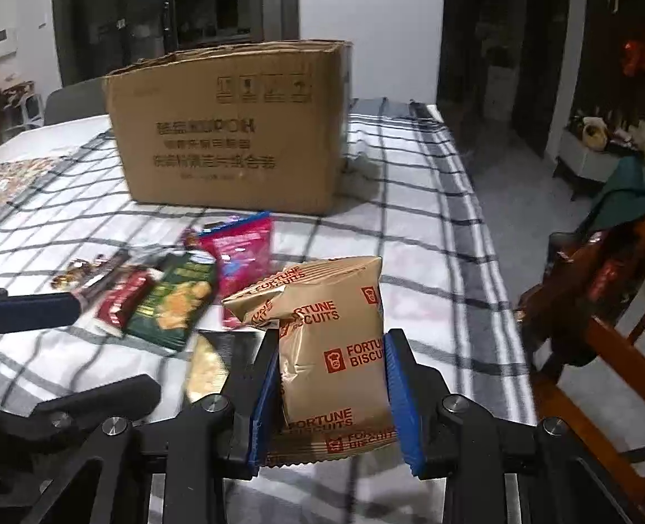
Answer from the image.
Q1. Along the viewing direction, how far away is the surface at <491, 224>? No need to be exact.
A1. About 158 centimetres

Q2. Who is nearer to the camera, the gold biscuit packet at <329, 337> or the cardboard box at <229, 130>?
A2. The gold biscuit packet

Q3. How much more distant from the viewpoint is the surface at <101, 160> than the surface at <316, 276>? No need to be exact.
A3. About 36 centimetres

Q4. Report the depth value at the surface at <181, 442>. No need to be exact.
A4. About 6 centimetres

